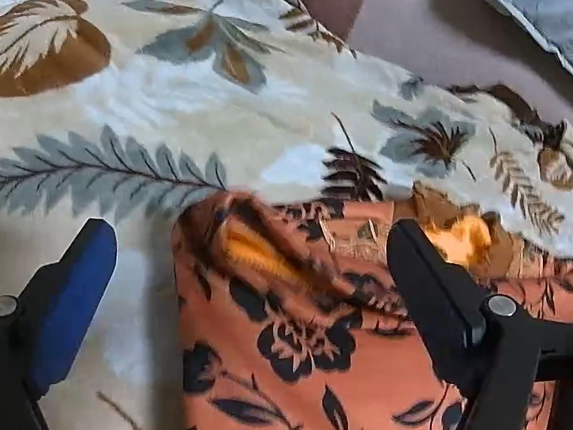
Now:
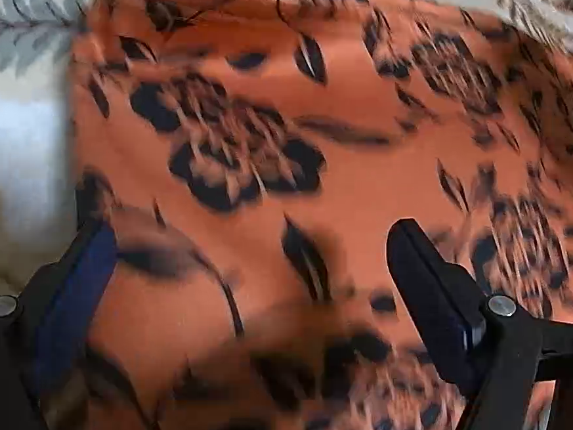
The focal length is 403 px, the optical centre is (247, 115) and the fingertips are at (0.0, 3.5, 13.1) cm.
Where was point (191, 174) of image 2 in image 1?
[272, 354]
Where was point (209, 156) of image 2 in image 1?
[284, 341]
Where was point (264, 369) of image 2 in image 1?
out of view
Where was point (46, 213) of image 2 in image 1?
[140, 356]
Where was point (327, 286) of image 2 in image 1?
out of view
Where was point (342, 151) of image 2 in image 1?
[367, 337]
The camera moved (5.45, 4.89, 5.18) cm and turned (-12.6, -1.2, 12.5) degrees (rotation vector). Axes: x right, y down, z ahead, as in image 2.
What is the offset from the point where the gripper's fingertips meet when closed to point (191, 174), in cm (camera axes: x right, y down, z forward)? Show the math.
Same point in image 1: (272, 354)
Lens distortion: too large to triangulate
Estimated depth: about 14.0 cm
Right of the camera = (x - centre x) * depth / focal length = (191 - 247) * 14.0 / 403 = -1.9 cm
Down from the camera = (y - centre y) * depth / focal length = (174 - 115) * 14.0 / 403 = 2.0 cm
From the fingertips = (right, down, depth) - fingertips = (-1.9, 2.0, 14.0) - (0.0, 3.5, 13.1) = (-1.9, -1.5, 0.9) cm
Would closing now pinch that exact spot? maybe
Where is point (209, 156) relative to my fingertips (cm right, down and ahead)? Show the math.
Same point in image 1: (284, 341)
Lens distortion: too large to triangulate
Estimated depth: about 14.6 cm
Right of the camera = (x - centre x) * depth / focal length = (209 - 247) * 14.6 / 403 = -1.4 cm
Down from the camera = (y - centre y) * depth / focal length = (156 - 115) * 14.6 / 403 = 1.5 cm
From the fingertips = (right, down, depth) - fingertips = (-1.4, 1.5, 14.6) - (0.0, 3.5, 13.1) = (-1.4, -2.0, 1.5) cm
Would closing now pinch that exact spot? no
